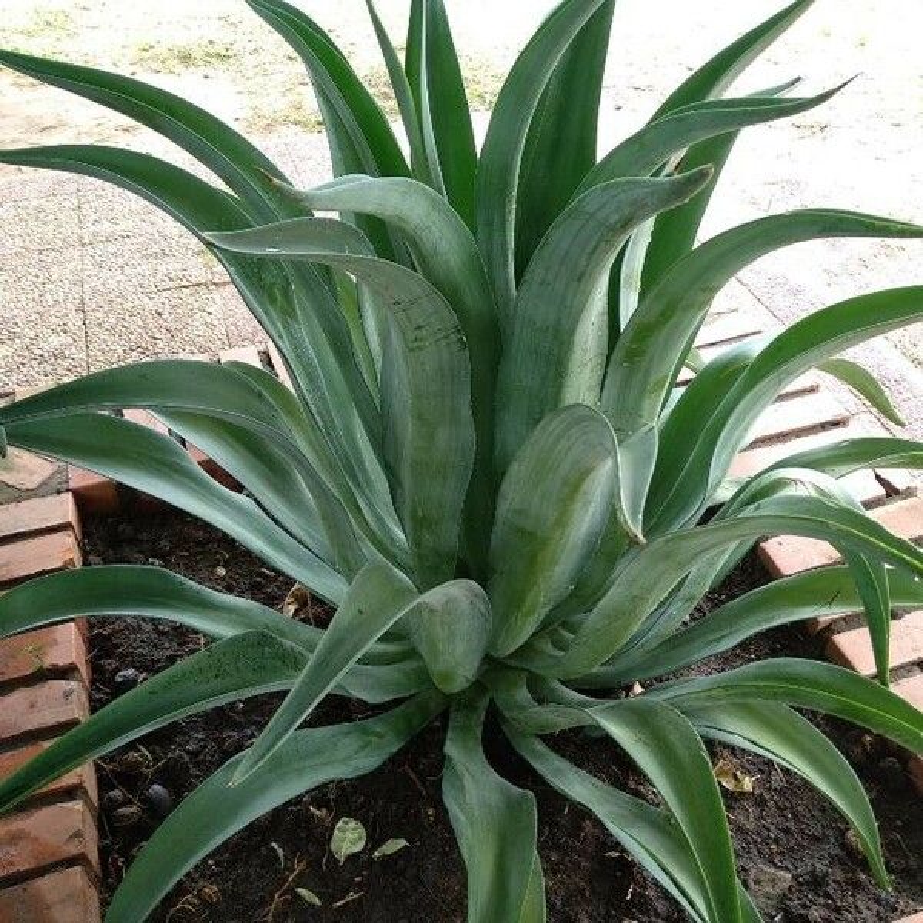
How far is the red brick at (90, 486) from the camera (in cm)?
160.6
